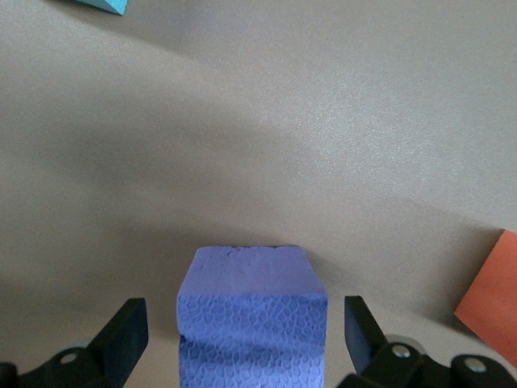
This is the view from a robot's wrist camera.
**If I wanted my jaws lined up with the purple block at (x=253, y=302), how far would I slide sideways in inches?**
Right: 0.2 inches

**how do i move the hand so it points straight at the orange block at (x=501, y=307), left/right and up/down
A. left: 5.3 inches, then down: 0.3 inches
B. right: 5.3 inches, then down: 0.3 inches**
B.

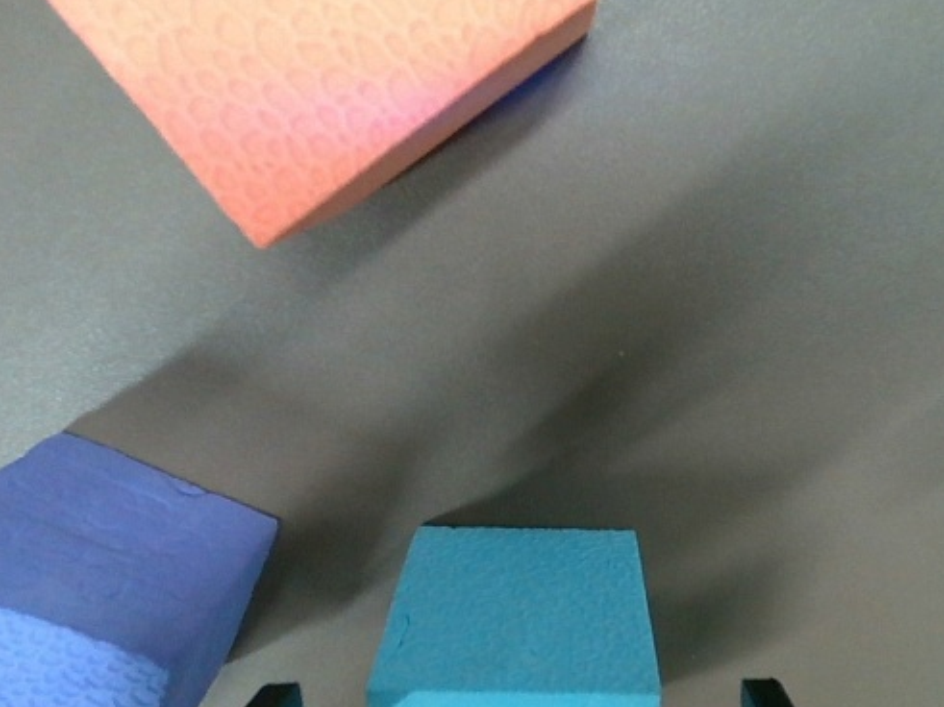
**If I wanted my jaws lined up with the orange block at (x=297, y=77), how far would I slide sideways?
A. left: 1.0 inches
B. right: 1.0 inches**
A.

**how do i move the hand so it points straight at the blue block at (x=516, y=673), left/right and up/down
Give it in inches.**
Left: 0.0 inches, then up: 0.4 inches

